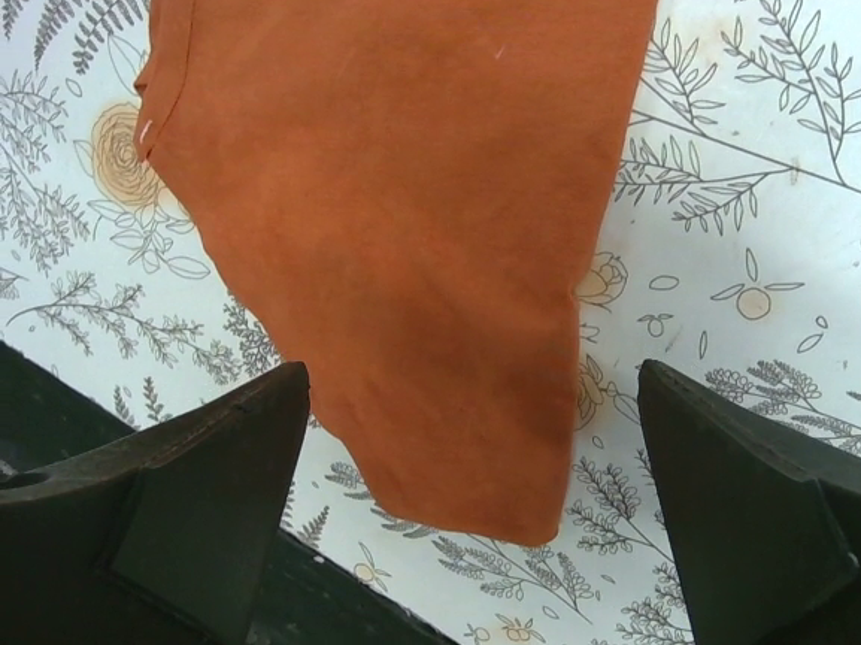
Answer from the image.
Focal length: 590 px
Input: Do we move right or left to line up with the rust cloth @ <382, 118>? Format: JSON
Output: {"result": "left"}
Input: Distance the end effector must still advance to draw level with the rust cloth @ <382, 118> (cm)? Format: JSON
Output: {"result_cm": 8.0}
